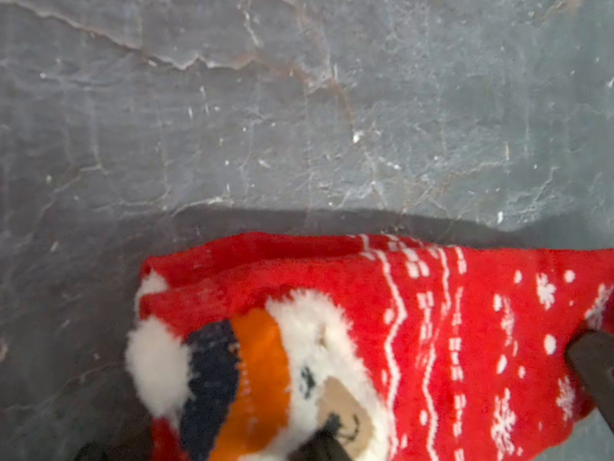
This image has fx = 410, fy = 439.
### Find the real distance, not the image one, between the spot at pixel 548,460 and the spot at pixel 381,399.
7.1 inches.

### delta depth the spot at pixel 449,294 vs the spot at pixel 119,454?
1.8 inches.

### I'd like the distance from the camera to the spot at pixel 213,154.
4.0 inches.

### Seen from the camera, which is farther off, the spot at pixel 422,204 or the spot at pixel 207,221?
The spot at pixel 422,204.

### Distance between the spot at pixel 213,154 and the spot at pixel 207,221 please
0.6 inches.

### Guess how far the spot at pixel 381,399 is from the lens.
4.3 inches.

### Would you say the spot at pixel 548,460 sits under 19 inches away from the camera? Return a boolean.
True

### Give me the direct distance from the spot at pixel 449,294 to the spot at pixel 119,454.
4.0 inches.

